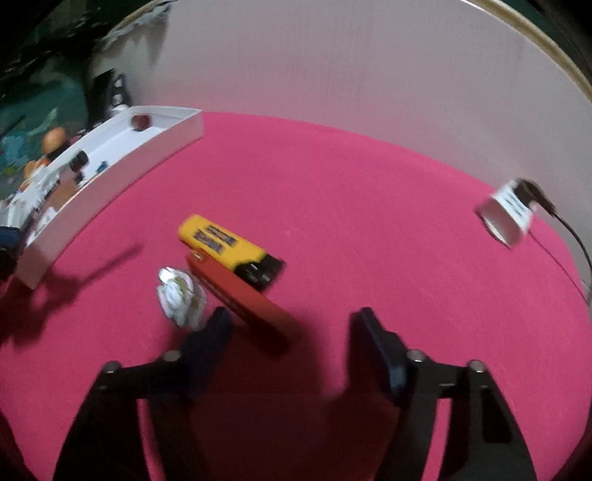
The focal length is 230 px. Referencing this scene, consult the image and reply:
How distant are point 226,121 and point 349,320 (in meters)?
0.326

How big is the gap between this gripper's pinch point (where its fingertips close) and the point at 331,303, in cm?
2.2

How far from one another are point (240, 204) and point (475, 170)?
1.023ft

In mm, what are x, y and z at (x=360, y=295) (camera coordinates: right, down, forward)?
(41, 28, 133)

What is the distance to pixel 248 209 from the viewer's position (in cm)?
17.8

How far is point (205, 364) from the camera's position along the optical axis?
0.246 ft

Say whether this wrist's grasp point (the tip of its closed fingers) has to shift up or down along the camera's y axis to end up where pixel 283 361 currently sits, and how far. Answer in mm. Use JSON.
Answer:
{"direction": "down", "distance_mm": 22}

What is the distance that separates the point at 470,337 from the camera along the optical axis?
0.110 metres

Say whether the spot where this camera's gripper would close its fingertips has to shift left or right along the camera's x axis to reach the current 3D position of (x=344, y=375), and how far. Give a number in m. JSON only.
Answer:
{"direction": "right", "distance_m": 0.026}

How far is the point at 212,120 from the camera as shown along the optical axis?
0.307 m

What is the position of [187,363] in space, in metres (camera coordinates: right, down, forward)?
(-0.039, 0.042, 0.069)

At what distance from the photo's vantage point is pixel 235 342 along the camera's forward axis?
0.378 ft

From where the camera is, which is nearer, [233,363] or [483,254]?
[233,363]

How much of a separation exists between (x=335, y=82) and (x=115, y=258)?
0.316 meters

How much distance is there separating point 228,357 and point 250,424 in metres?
0.039

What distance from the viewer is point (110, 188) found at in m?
0.176

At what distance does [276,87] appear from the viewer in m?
0.268

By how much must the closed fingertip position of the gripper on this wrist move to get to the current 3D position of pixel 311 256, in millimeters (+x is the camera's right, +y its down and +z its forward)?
(11, -32, 21)

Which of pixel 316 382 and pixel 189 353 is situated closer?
pixel 189 353

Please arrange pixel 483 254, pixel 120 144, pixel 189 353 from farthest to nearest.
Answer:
1. pixel 120 144
2. pixel 483 254
3. pixel 189 353

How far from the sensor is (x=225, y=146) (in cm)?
24.6

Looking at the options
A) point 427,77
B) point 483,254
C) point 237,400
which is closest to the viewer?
point 237,400

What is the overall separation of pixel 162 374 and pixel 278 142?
255mm

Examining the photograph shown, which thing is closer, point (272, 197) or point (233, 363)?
point (233, 363)

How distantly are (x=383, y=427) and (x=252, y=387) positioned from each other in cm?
7.3

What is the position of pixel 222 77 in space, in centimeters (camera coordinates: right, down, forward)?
(-11.5, -27.9, 27.9)

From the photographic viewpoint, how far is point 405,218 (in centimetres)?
17.5
